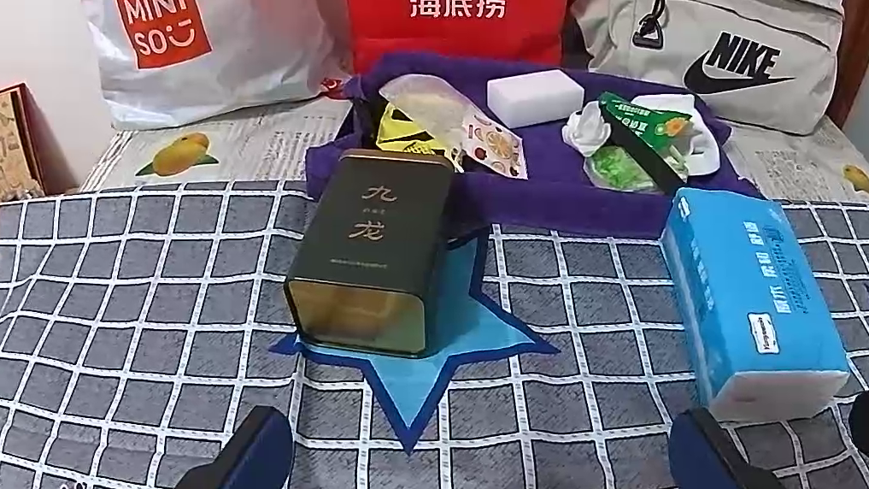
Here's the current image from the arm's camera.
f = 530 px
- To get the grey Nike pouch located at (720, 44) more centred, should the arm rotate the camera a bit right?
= yes
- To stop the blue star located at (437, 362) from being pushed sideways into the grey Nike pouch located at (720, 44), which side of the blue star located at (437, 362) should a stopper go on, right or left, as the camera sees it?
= right
